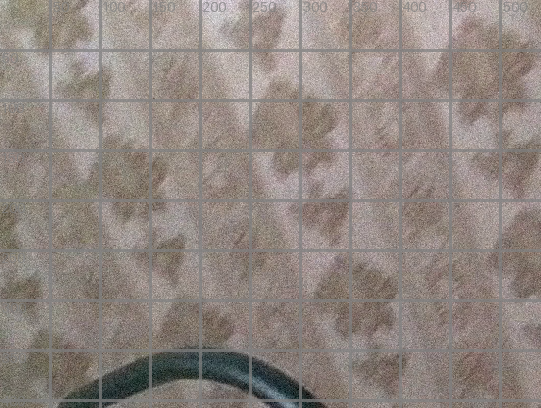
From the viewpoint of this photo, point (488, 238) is 0.560 metres away.
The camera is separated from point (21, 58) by 0.636 metres.
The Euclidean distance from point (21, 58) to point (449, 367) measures 0.395 metres.
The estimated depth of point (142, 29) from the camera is 0.597 metres.
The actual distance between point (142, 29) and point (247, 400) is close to 0.304 metres.
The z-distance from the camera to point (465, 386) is 0.603 metres.
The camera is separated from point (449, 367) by 0.603 metres.
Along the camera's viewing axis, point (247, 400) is 0.674 metres out.
